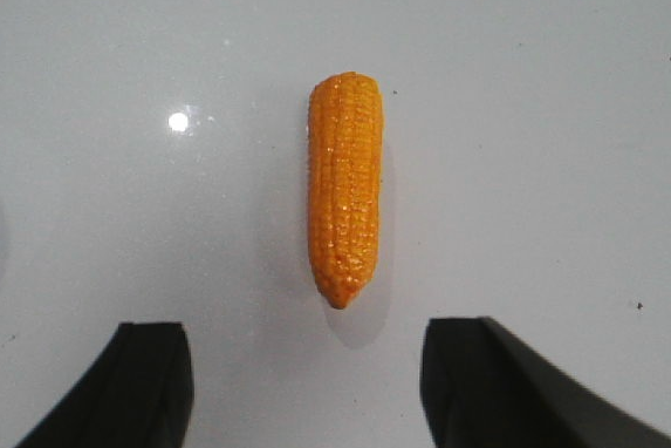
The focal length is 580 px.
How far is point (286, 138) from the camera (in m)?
0.361
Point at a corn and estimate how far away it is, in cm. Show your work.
Location: (344, 205)
Edge pixels: (344, 309), (347, 72)
Size in the image = sqrt((347 - 344)^2 + (309 - 72)^2) = 237 px
Real size: about 13.2 cm
Depth = focal length * real size / size in the image = 580 * 13.2 / 237 = 32.3 cm
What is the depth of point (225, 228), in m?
0.338
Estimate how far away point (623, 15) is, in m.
0.397
